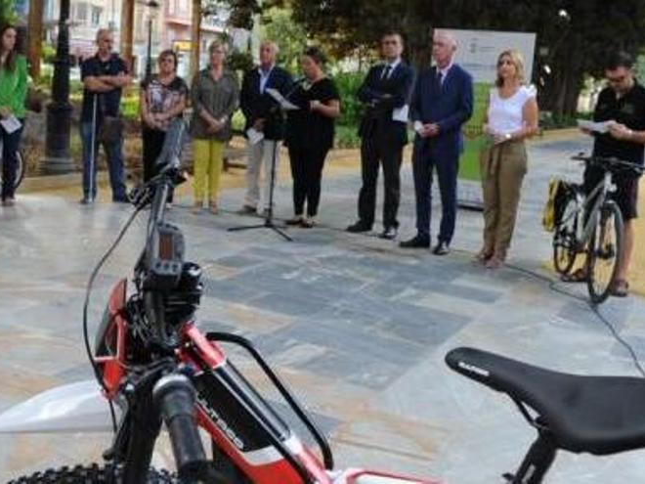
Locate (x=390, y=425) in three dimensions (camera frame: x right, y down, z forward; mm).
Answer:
(311, 844, 4551)

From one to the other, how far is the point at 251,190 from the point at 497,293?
3490 millimetres

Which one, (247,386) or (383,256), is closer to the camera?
(247,386)

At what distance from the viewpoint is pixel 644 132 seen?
7.50 m

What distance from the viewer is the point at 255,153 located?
10121 mm

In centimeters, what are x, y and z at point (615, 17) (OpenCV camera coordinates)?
(935, -719, 3197)

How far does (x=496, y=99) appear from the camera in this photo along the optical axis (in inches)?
331

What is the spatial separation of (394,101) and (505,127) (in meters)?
1.29

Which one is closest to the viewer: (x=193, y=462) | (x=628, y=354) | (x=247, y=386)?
(x=193, y=462)

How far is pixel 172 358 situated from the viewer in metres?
1.86

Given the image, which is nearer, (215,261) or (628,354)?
(628,354)

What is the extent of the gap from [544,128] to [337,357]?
33787 millimetres

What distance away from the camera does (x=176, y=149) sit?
2124 millimetres

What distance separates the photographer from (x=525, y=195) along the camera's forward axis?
15.6 m

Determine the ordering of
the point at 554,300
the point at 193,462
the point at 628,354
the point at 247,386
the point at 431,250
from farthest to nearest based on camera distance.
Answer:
the point at 431,250 → the point at 554,300 → the point at 628,354 → the point at 247,386 → the point at 193,462

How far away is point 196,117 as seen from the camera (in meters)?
10.0

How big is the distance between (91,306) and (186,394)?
187 inches

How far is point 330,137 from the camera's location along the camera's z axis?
9.71 m

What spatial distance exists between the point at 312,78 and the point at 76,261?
10.9 feet

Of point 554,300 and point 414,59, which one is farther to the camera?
point 414,59

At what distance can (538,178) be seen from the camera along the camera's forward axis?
62.4ft

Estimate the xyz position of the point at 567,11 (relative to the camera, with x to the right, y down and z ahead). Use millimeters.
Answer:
(7749, -7308, 31629)

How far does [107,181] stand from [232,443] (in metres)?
10.3
